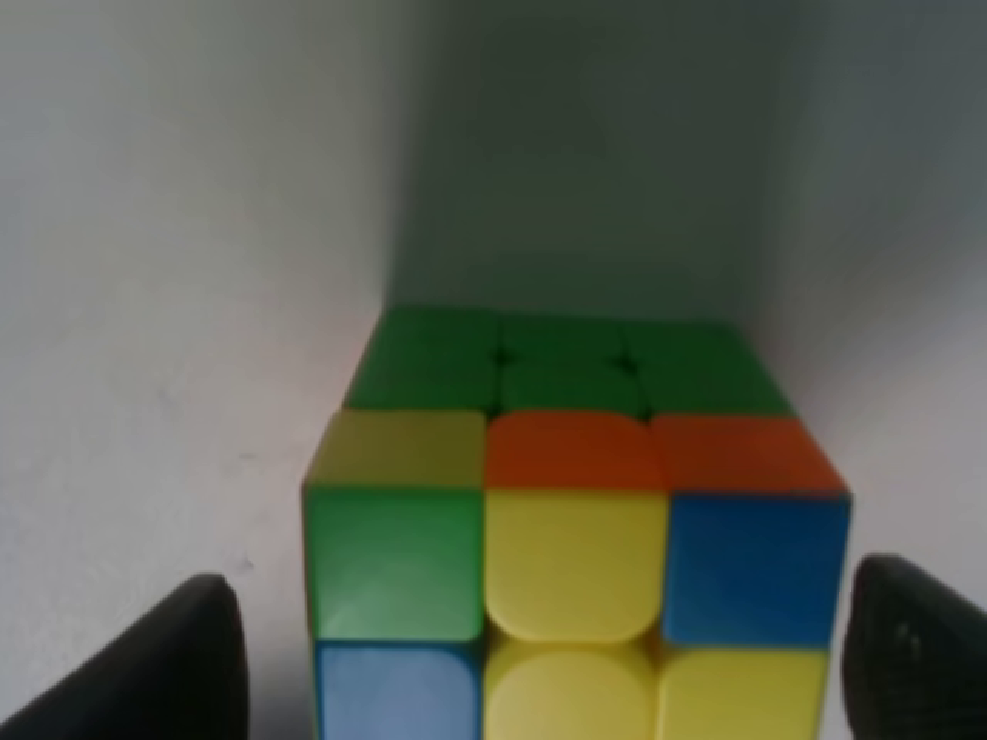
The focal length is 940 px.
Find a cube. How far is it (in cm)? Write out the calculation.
Position in the image: (571, 532)
Edge pixels: (485, 564), (664, 568)
Apparent size = √((664 − 485)² + (568 − 564)²) = 179 px
Actual size ≈ 2.0 cm
Depth = focal length × actual size / apparent size = 940 × 2.0 / 179 = 10.5 cm
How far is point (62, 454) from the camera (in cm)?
16.8
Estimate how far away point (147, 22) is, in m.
0.141
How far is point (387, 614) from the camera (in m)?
0.106
